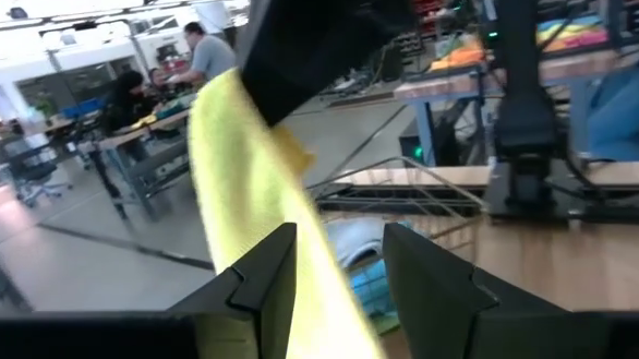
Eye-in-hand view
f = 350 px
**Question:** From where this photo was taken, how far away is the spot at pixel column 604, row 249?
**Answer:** It's roughly 0.42m from the lens.

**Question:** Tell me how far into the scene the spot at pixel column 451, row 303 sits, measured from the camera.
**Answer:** That's 0.07m.

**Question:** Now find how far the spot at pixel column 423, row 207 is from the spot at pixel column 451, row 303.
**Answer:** They're about 0.57m apart.

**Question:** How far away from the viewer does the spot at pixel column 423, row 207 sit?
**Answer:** Roughly 0.61m from the viewpoint.

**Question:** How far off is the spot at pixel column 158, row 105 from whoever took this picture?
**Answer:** Somewhere near 3.43m.

